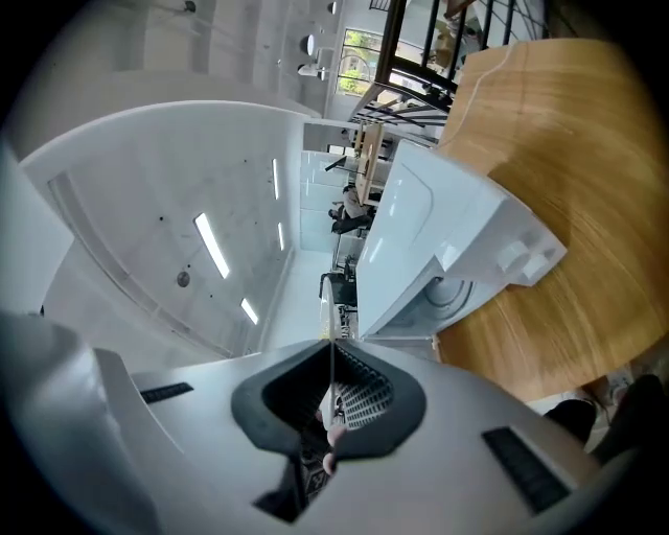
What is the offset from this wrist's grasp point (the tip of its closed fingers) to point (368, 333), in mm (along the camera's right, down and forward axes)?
(97, 137, 301)

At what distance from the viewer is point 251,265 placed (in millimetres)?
5018

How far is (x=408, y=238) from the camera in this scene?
235mm

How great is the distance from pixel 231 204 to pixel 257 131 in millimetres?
2299

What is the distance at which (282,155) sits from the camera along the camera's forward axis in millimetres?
4319

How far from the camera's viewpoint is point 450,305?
0.355m

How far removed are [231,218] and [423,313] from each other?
451.9cm

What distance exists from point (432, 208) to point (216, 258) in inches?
108.95

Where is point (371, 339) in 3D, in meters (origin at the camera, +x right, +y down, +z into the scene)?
(0.102, 0.212, 0.418)

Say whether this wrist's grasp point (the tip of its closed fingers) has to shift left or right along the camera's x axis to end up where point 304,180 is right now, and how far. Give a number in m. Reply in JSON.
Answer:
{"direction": "left", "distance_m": 1.057}

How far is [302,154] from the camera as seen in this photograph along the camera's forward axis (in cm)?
436.7

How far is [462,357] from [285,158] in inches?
229.43

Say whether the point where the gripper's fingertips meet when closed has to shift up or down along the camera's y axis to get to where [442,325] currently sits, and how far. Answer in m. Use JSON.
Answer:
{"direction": "down", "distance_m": 0.115}

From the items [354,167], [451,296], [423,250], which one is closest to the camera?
[423,250]

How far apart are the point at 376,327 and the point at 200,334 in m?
3.659

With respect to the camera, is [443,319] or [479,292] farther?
[443,319]

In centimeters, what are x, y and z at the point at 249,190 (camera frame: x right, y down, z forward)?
(-258.2, -221.9, 413.8)

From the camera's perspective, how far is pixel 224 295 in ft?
11.720

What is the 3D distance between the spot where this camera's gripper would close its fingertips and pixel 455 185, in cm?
19.4

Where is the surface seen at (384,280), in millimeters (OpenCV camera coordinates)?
(100, 33, 316)

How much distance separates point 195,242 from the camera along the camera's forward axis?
243.3cm

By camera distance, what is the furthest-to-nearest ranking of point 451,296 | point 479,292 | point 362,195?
1. point 362,195
2. point 451,296
3. point 479,292

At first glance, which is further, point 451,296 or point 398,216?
point 451,296

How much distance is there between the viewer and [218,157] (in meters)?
2.509

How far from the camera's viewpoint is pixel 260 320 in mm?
4689

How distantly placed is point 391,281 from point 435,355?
346mm
